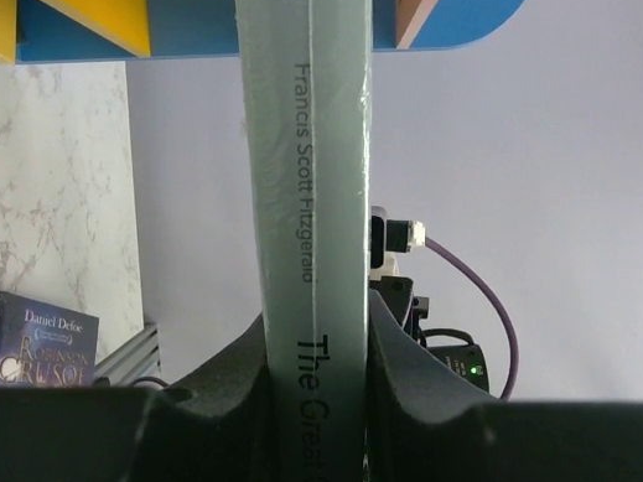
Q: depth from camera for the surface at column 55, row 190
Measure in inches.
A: ~22.5 in.
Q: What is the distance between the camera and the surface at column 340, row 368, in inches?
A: ~3.7 in.
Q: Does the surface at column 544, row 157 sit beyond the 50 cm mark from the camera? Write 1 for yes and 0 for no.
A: 1
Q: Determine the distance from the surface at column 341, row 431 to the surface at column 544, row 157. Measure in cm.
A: ~82.3 cm.
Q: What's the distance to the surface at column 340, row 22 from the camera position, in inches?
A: ~3.0 in.
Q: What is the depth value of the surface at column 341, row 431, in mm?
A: ~97 mm.
